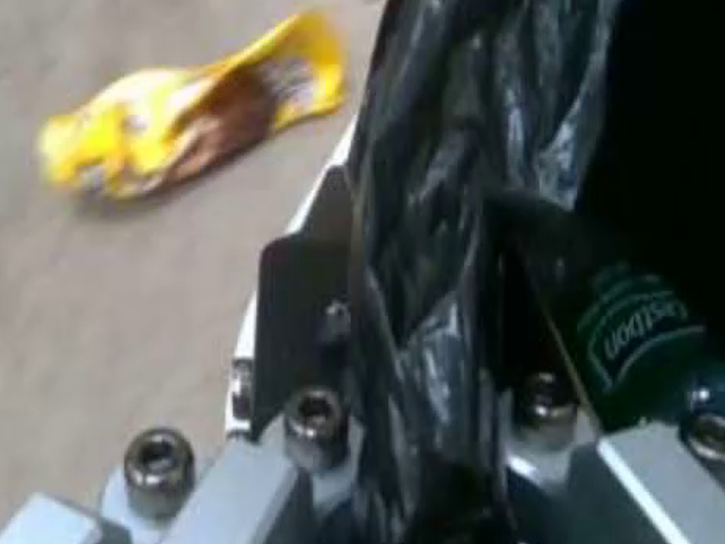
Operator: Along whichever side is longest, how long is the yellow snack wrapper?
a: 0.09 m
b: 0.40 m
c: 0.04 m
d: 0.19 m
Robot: d: 0.19 m
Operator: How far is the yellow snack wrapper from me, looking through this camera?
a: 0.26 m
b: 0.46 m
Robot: b: 0.46 m
